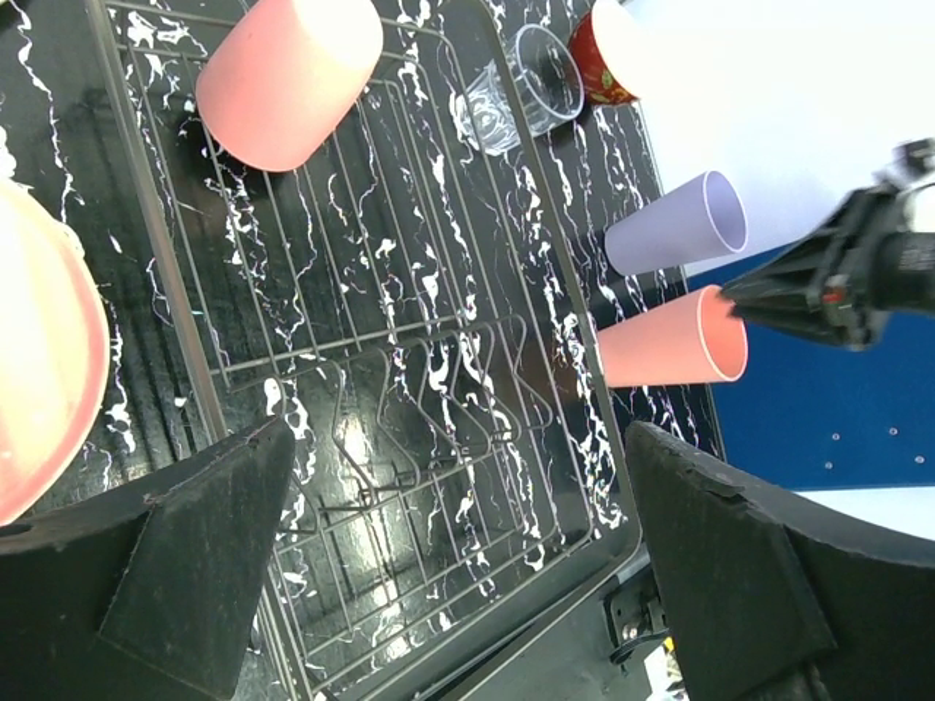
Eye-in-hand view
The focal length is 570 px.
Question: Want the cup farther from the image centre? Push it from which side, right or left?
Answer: right

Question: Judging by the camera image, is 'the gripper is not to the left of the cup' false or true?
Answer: true

